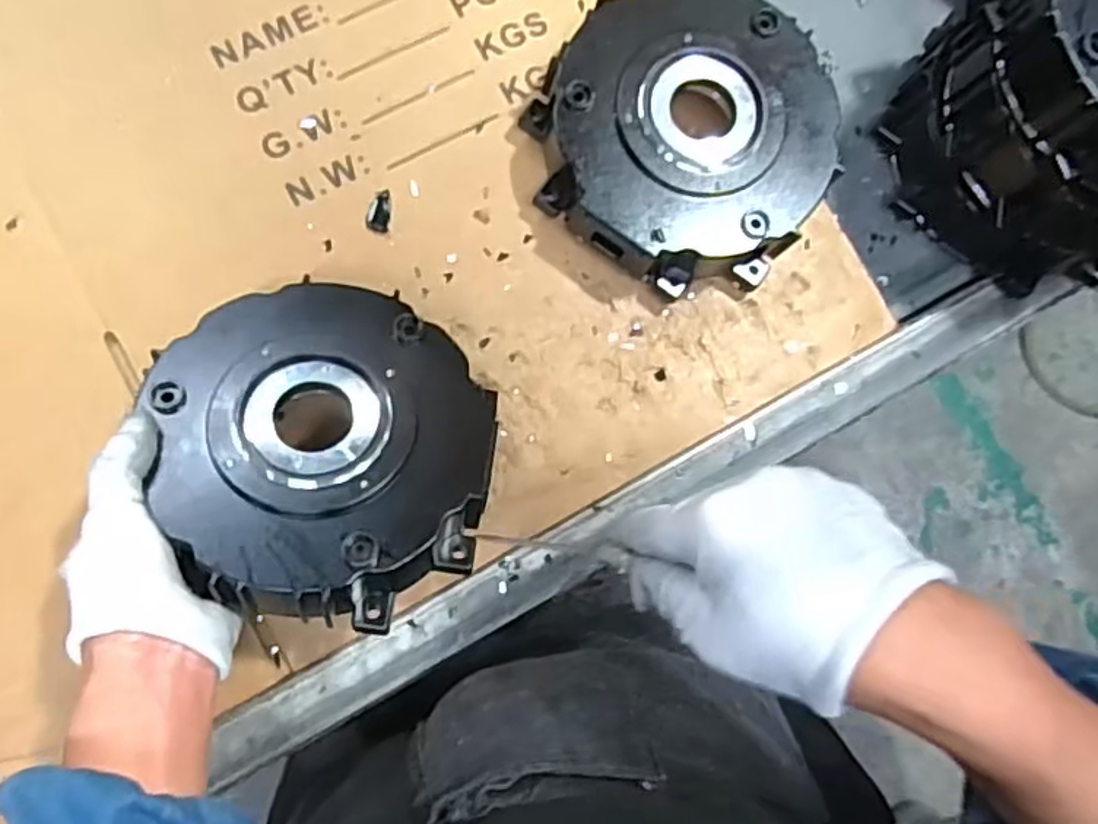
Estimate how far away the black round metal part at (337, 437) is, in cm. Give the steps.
Endpoints: (131, 413), (497, 413)
Actual size ≈ 18.6 cm
Apparent size = 497 - 131 = 366 px
Focal length ≈ 830 px
Distance = focal length · actual size / apparent size = 830 · 18.6 / 366 = 42.2 cm
